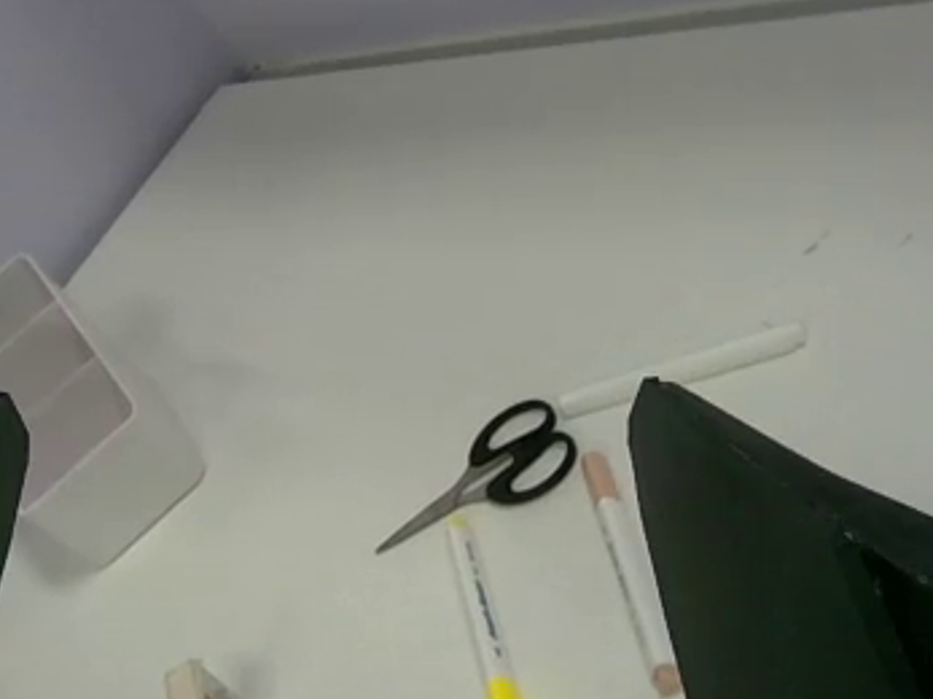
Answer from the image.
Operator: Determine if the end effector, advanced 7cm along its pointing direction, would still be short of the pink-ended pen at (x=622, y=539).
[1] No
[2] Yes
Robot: [2] Yes
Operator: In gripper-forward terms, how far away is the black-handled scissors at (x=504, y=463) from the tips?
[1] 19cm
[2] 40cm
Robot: [1] 19cm
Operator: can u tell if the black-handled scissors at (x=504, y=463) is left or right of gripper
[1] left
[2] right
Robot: [2] right
